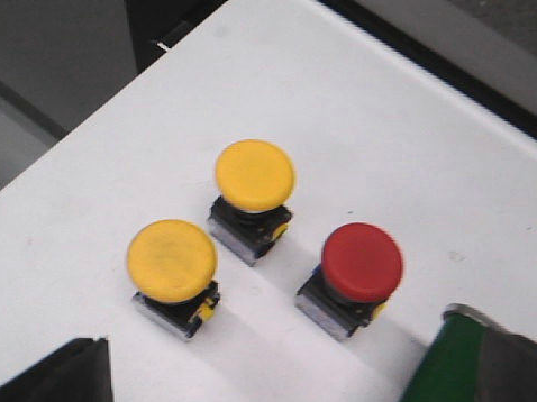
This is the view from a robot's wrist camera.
Tell me the width of the red button at (363, 264) in the real world. Report lengths in metres. Leave out the unit. 0.037
open gripper how much for the yellow button at (171, 255)? Report lengths in metres. Leave out the unit. 0.037
What distance is there between the yellow button at (171, 255) and the red button at (363, 264)? Report lengths in metres. Leave out the unit. 0.084
